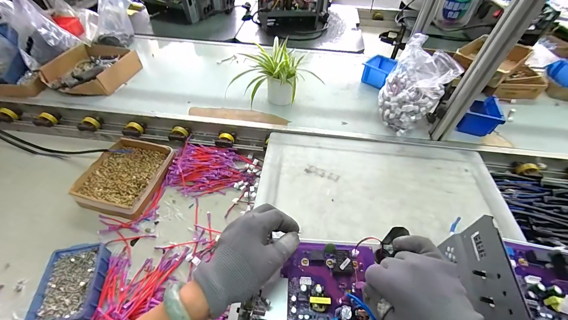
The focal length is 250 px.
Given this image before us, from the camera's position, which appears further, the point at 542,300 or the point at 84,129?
the point at 84,129

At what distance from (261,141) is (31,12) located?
86.1 cm

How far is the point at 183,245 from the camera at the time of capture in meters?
0.587

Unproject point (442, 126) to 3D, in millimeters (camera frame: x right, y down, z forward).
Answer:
(439, -93, 678)

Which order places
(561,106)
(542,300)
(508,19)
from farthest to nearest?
(561,106)
(508,19)
(542,300)

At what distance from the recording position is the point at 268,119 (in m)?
0.764

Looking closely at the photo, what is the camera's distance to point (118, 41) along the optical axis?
101.1cm

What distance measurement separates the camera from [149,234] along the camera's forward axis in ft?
1.999

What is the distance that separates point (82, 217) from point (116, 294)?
28.5 centimetres

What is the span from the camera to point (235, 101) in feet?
2.614

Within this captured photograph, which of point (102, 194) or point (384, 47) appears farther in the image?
point (384, 47)

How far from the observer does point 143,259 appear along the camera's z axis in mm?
568

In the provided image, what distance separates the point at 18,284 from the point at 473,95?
44.05 inches

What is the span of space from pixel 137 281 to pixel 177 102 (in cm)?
53.4

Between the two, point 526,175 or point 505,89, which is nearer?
point 526,175

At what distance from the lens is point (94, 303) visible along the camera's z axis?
49.6 centimetres

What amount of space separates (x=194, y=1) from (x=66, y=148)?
84.7 centimetres

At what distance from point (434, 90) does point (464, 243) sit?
1.482 ft

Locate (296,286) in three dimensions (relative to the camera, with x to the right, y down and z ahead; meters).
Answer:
(0.017, 0.172, 0.334)

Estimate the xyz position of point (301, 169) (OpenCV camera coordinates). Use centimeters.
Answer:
(4.6, 2.6, 64.6)

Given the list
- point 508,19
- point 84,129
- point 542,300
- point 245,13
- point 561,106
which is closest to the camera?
point 542,300

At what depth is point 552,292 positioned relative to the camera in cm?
31.5

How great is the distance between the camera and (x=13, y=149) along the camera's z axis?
800 millimetres
